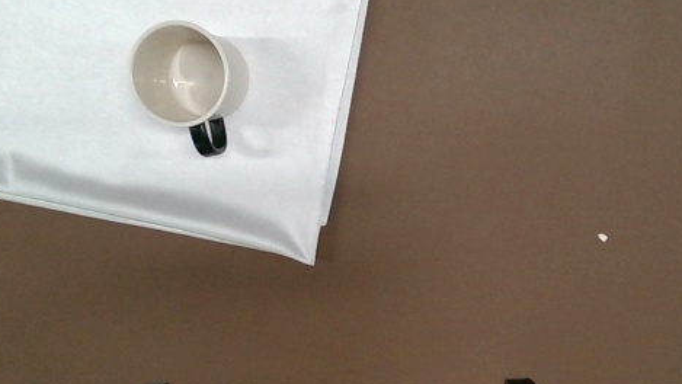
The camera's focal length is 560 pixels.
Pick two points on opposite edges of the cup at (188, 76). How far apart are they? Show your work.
Physical size ~ 10.6 cm
Opposite edges: (142, 38), (232, 112)
Size in pixels = sqrt((232 - 142)**2 + (112 - 38)**2) = 117 px
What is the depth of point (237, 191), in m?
0.599
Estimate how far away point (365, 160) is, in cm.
59.1
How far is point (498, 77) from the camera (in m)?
0.572
